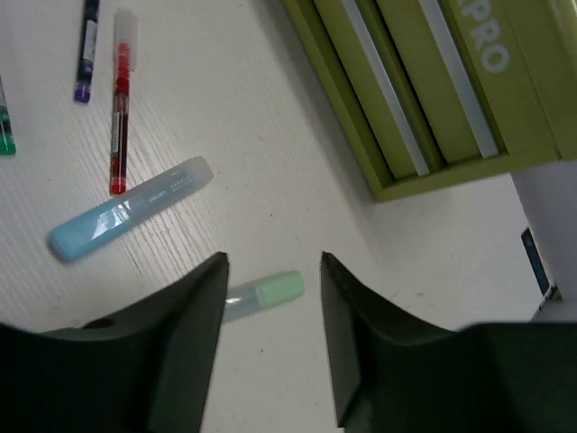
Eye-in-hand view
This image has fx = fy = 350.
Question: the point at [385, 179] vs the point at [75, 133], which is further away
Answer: The point at [385, 179].

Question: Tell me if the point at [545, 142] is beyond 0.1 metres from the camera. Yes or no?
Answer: Yes.

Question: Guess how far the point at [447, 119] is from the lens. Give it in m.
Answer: 0.296 metres.

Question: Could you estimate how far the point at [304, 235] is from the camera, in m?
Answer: 0.331 metres.

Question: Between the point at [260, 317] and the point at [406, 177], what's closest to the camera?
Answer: The point at [260, 317].

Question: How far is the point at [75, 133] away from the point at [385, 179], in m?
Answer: 0.281 metres.

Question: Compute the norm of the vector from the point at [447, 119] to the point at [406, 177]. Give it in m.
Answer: 0.074 metres.

